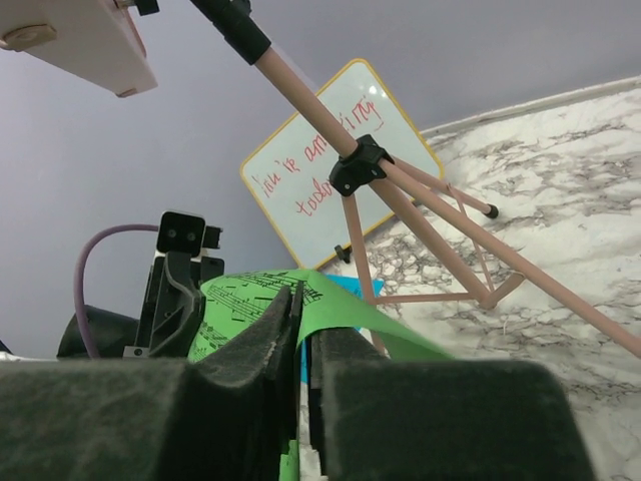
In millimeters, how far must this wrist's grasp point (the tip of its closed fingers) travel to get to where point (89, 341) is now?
290

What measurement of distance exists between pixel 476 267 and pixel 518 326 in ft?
0.386

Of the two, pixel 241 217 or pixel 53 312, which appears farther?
pixel 241 217

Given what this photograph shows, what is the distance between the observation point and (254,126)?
90.5 cm

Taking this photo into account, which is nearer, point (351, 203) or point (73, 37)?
point (73, 37)

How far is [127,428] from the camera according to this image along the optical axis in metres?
0.034

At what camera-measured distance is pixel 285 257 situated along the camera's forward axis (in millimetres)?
963

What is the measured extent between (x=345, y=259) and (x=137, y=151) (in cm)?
46.3

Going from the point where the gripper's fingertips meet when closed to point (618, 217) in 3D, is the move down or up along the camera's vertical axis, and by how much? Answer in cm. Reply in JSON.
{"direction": "up", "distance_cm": 4.9}

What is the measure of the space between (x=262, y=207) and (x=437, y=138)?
404 mm

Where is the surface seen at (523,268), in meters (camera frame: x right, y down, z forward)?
(0.169, 0.021, 0.331)

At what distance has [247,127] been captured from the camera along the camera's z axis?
89.6 cm

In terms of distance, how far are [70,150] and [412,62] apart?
67.2 cm

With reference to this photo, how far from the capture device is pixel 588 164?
529 millimetres

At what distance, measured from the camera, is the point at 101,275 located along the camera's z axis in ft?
2.460

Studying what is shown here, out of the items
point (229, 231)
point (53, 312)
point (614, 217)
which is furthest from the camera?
point (229, 231)

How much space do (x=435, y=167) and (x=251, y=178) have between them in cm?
38.2

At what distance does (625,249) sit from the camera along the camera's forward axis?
426 mm

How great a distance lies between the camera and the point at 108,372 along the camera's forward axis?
35 millimetres

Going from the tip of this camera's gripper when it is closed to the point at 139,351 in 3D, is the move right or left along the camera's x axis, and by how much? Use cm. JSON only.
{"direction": "left", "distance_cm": 13.7}

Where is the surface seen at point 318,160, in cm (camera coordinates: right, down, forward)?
(-0.9, -16.3, 77.9)

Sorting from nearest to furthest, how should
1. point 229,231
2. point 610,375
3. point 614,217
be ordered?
1. point 610,375
2. point 614,217
3. point 229,231

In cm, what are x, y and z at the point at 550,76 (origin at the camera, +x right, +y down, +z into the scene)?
(37.9, -27.8, 64.8)

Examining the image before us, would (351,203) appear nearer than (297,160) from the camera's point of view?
Yes

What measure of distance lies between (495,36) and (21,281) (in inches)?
35.93

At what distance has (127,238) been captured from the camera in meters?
0.772

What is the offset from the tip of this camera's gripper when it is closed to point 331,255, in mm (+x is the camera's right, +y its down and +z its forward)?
(21, 4, 650)
